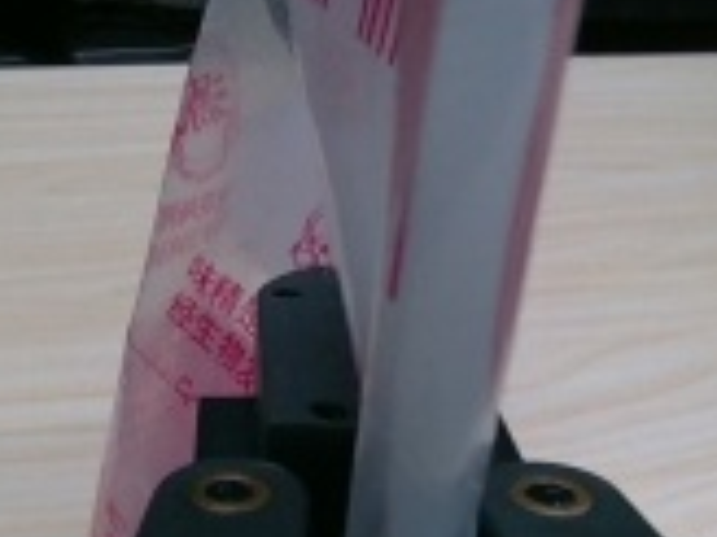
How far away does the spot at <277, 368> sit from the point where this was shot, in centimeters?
9.6

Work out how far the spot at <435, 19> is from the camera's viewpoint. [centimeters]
5.8

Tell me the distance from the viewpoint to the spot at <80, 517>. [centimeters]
24.4

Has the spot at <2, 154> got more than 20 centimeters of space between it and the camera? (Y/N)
Y

